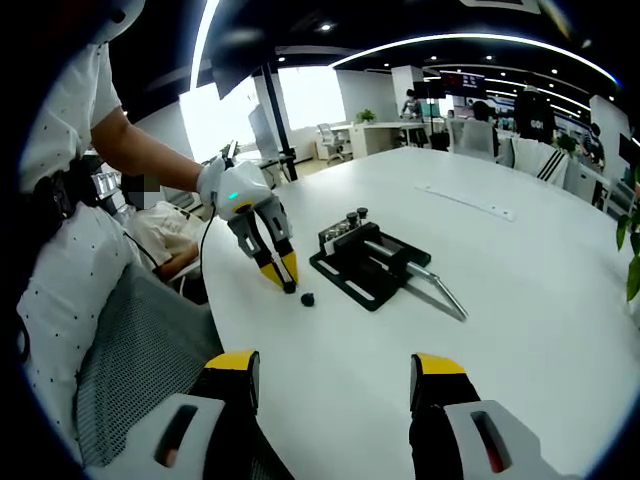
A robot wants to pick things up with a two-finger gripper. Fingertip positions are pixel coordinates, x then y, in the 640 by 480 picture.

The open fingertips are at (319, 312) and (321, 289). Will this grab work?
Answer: No

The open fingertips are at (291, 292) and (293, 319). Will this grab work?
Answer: No

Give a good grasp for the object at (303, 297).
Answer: [[307, 289], [310, 315]]

